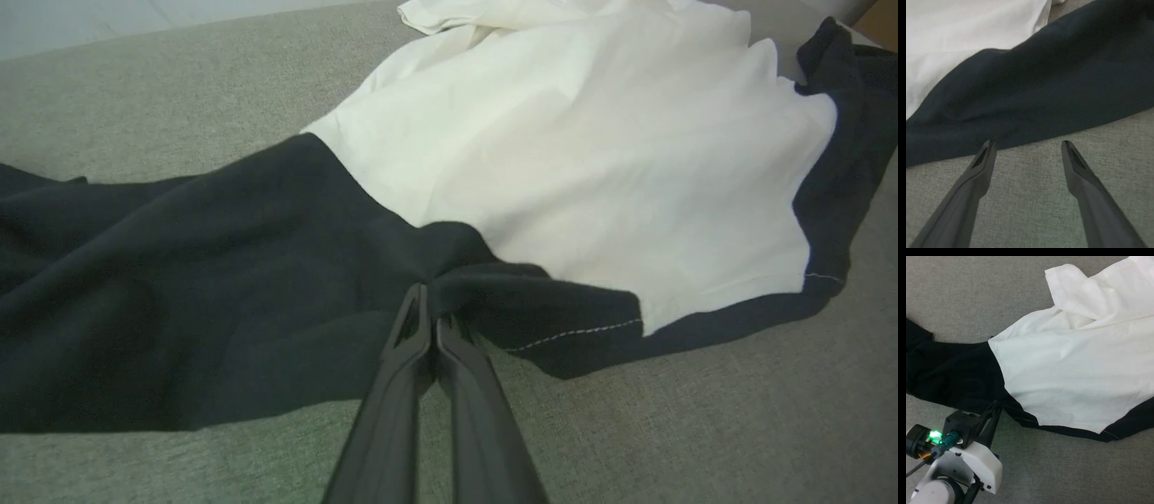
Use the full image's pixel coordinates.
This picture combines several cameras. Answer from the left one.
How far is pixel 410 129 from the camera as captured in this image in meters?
0.162

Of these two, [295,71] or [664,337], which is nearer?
[664,337]

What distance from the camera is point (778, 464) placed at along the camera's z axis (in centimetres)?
13.2

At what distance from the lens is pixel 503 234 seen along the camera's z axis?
5.52 inches

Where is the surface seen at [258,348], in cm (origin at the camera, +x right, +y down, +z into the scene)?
(-6.8, 3.8, 12.5)

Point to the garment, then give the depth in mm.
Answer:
(561,169), 151 mm

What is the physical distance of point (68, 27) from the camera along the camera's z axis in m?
0.348

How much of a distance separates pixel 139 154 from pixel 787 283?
32.9 cm

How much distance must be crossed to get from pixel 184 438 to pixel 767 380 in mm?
229

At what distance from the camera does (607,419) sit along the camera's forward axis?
5.18 inches

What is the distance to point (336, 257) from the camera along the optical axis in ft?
0.463

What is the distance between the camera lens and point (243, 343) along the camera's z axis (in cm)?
12.6

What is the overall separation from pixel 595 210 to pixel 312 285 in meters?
0.120

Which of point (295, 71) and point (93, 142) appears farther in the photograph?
point (295, 71)

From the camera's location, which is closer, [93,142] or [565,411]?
[565,411]

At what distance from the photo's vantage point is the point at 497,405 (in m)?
0.061

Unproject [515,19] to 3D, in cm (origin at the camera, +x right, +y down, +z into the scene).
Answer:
(4.4, -14.3, 22.1)

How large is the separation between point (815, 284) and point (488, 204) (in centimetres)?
16.7
